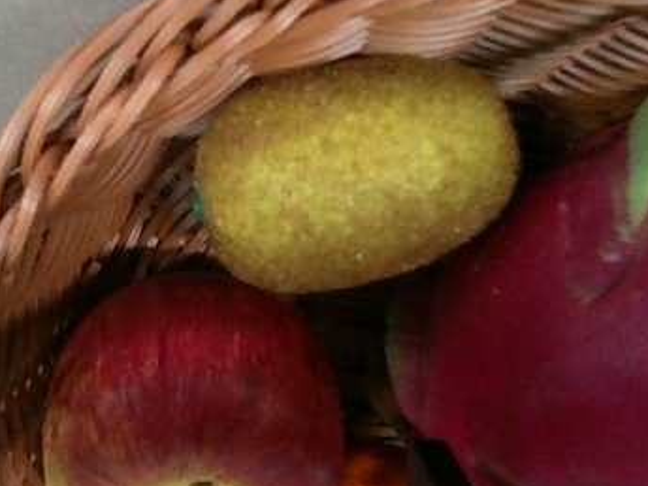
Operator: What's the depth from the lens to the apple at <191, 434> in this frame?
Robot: 14.4 cm
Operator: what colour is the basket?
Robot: the basket is a light orange-brown.
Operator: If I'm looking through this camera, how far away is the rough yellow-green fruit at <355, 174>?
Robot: 13.5 cm
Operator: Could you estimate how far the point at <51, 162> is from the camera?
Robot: 12.5 cm
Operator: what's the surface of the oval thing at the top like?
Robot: it looks rough and fuzzy, with a grainy, speckled texture.
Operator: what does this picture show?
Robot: it's a close-up of a woven basket holding a fuzzy yellow kiwi-like fruit, a red apple and a big dark pink fruit with a bit of green on it.
